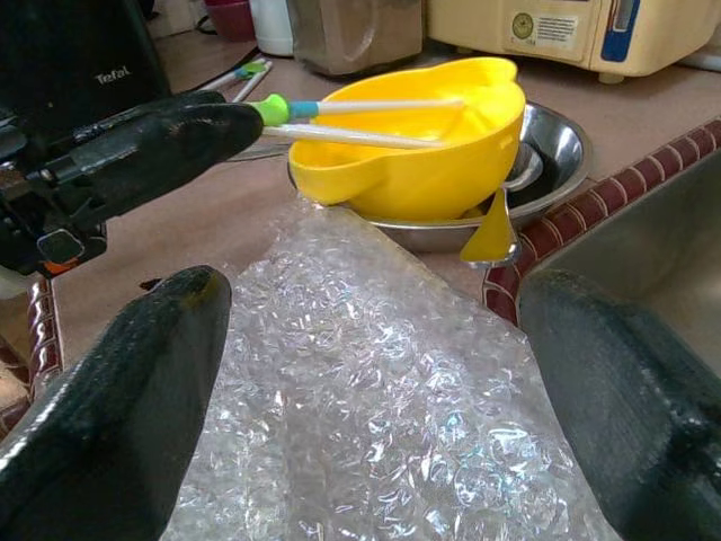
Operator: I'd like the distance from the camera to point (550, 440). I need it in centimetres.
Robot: It's about 10.4 centimetres away.
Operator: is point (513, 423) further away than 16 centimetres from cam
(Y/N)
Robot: N.
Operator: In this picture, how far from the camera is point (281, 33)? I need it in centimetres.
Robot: It's roughly 53.3 centimetres from the lens.
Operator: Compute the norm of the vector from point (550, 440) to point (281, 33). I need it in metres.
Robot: That's roughly 0.548 metres.
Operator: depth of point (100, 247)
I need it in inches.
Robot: Its depth is about 7.3 inches.
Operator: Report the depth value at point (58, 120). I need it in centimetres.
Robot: About 36.7 centimetres.
